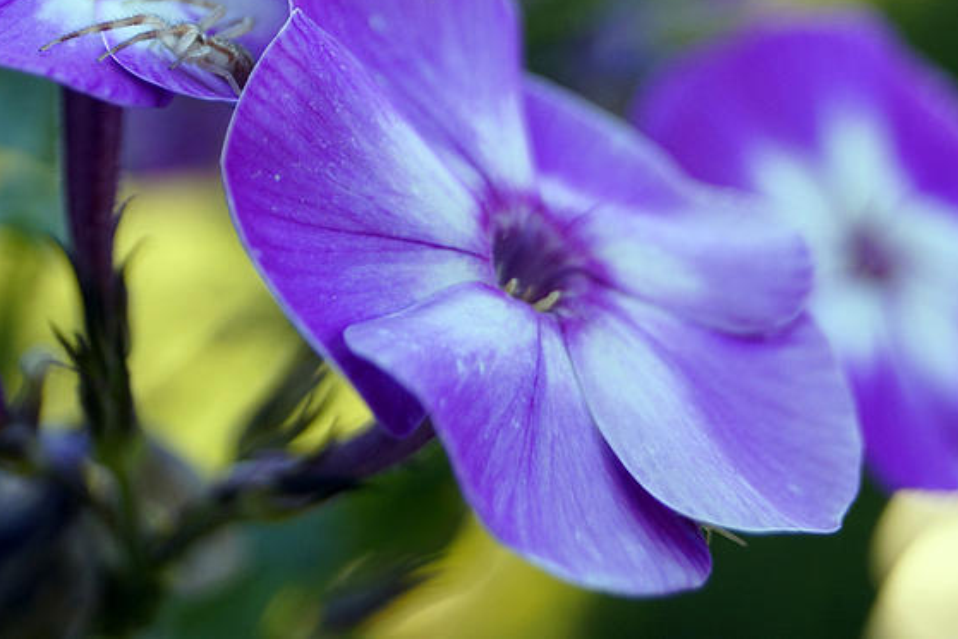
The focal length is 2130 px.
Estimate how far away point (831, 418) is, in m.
0.08
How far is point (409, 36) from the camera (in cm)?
8.1
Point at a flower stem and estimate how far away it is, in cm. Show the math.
Location: (98, 265)
Edge pixels: (81, 93), (105, 447)
Apparent size = sqrt((105 - 81)^2 + (447 - 93)^2) = 355 px
Real size ≈ 1.3 cm
Distance from the camera = focal length * real size / apparent size = 2130 * 1.3 / 355 = 7.8 cm
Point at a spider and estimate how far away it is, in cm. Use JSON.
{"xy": [184, 38], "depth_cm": 7.3}
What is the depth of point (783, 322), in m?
0.09
